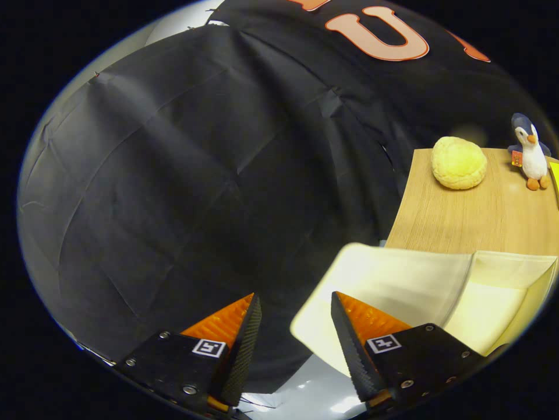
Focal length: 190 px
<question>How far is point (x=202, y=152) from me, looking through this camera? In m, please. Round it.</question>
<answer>The camera is 0.49 meters from point (x=202, y=152).</answer>
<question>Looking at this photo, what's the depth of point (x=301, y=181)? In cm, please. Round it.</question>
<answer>Point (x=301, y=181) sits about 68 centimeters away.</answer>
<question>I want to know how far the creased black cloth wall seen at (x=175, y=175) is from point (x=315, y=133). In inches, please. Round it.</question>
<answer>The distance is about 21 inches.</answer>
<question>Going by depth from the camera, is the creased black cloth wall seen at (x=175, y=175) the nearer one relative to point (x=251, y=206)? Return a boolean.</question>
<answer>True</answer>
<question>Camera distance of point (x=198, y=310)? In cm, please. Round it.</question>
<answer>About 51 centimeters from the camera.</answer>
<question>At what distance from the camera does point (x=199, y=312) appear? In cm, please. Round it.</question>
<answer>51 centimeters from the camera.</answer>
